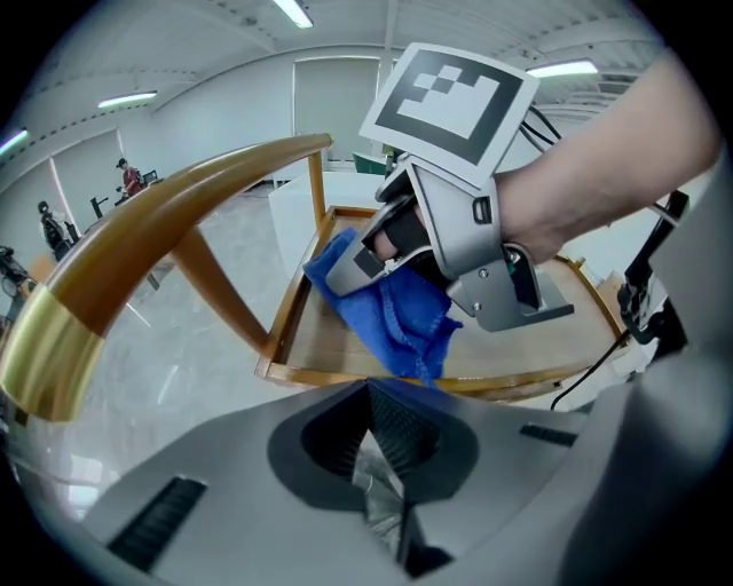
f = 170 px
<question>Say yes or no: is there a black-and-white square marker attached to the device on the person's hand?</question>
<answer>Yes, there is.</answer>
<question>Tell me the distance between the spot at (469, 232) and the cloth located at (389, 308). Give it in centimeters.</question>
<answer>8.0cm</answer>
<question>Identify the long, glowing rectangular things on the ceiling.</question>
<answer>They are ceiling lights.</answer>
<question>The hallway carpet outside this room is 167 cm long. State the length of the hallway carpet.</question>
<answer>The hallway carpet is 167 cm long.</answer>
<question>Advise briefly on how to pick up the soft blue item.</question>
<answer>Pinch a fold and lift gently.</answer>
